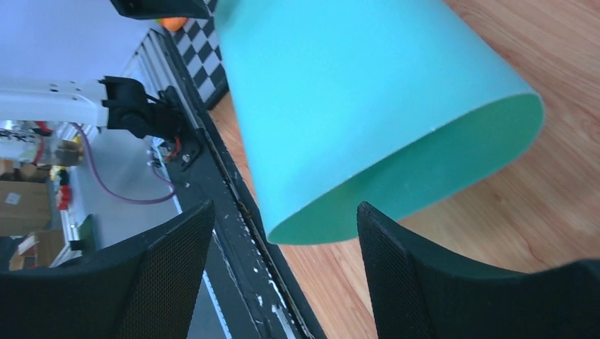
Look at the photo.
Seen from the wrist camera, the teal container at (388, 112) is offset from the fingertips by 5.8 centimeters to the right.
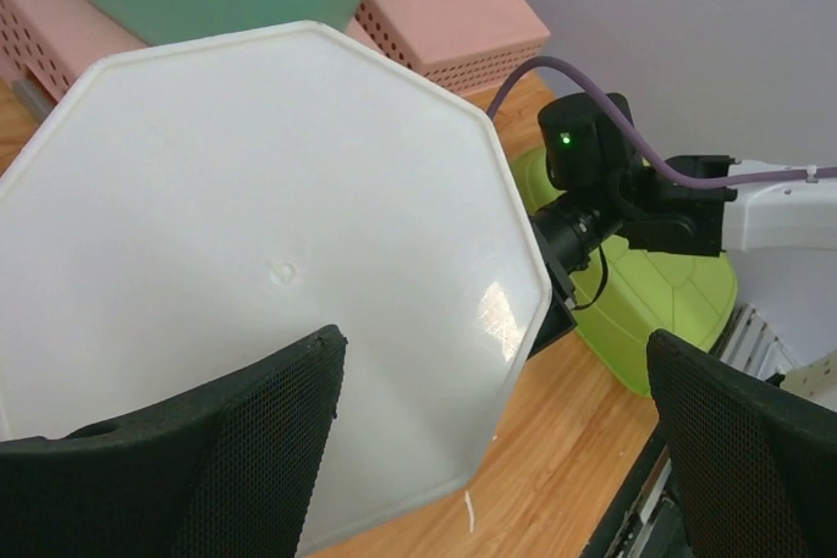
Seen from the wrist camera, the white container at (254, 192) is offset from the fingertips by 7.4 centimeters to the left.
